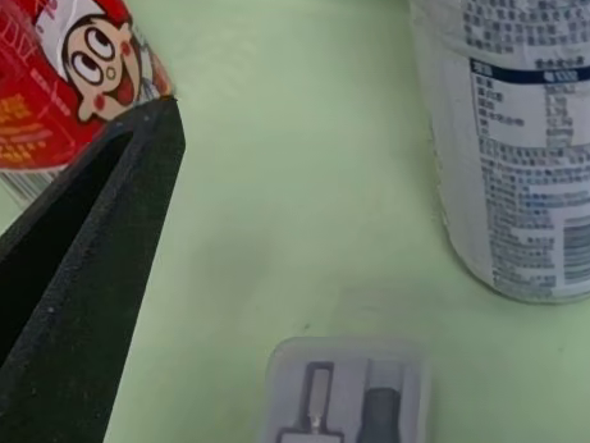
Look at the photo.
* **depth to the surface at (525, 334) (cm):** 19.1
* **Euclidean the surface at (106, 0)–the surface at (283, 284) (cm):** 9.1
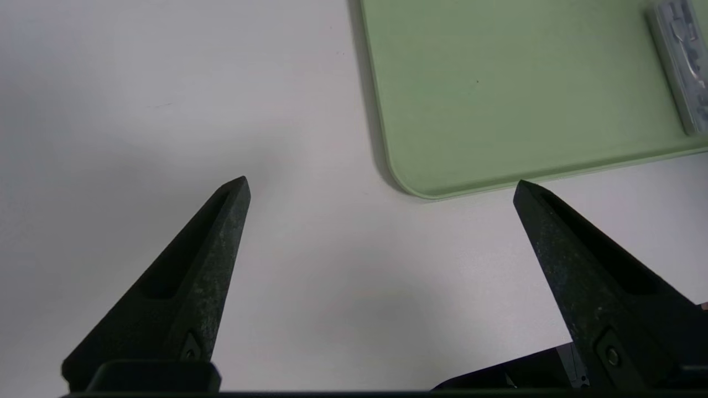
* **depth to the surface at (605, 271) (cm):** 8.0
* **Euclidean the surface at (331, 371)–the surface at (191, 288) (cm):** 21.0
